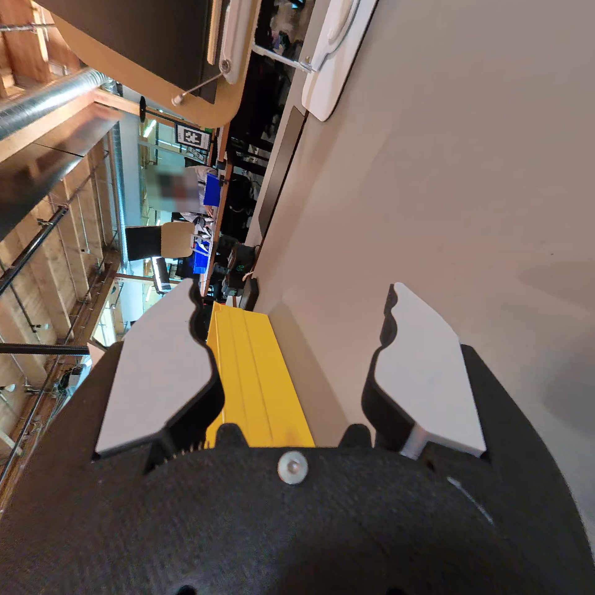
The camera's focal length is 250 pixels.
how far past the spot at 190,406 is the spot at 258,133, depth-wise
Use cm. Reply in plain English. By about 188.8 centimetres.
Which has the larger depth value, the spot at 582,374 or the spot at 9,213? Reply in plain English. The spot at 9,213, I'd say.
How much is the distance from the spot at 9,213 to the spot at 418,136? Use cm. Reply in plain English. 359.4 centimetres or so.
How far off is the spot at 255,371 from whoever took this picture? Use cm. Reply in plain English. Estimated at 34.2 centimetres.
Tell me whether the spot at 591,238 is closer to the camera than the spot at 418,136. Yes
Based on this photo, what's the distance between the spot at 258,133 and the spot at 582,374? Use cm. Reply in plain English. I'd say 231.0 centimetres.
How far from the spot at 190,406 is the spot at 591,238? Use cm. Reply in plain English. roughly 16.8 centimetres
